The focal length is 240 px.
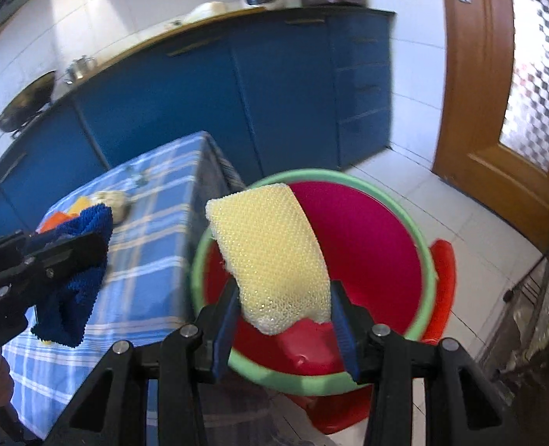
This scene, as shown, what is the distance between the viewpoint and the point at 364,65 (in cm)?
80.0

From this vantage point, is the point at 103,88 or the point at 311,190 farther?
the point at 103,88

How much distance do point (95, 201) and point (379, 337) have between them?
1.188ft

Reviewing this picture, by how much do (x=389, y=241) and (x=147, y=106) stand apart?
66.4 centimetres

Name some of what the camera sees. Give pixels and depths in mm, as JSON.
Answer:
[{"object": "red bin", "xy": [368, 247], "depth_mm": 311}, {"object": "yellow sponge", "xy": [267, 255], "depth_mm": 114}]

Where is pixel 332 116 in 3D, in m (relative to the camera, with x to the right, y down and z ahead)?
(0.236, -0.439, 0.891)

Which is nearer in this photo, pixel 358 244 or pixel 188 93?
pixel 358 244

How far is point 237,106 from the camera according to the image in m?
0.68

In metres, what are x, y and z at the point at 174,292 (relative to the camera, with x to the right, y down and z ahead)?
(-0.093, 0.064, 0.200)

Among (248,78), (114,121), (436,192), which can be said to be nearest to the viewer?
(114,121)

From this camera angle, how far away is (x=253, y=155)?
820 mm

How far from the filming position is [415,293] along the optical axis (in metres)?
0.20

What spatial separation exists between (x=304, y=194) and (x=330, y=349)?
26.1 centimetres

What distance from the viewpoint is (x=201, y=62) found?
0.54 metres

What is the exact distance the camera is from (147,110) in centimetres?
54.2

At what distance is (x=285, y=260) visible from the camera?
11.2 cm

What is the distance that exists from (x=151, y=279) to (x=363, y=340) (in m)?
0.21

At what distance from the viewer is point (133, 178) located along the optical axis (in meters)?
0.37
